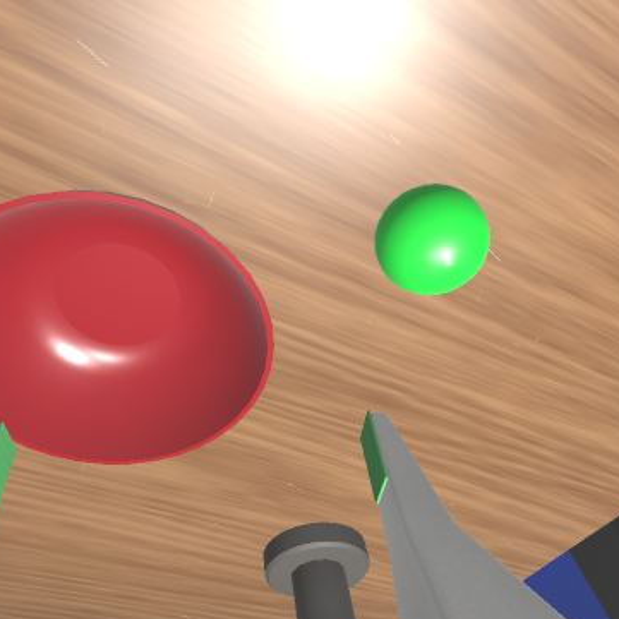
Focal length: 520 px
Along the gripper's axis, how far is the ball at pixel (432, 239) ahead of the jaws?
A. 215 millimetres
B. 868 millimetres
C. 107 millimetres
D. 432 millimetres
=> C
camera to the bowl at pixel (95, 326) distance pls
A. 521 millimetres
B. 286 millimetres
=> B
Estimate the straight-line distance from the gripper tips to point (252, 390).
A. 209 millimetres
B. 139 millimetres
=> B
So is point (316, 12) closer to the fingertips, or point (614, 23)?
A. point (316, 12)
B. point (614, 23)
=> A
The bowl at pixel (95, 326), relative to the gripper: left side or right side?
A. left
B. right
=> A
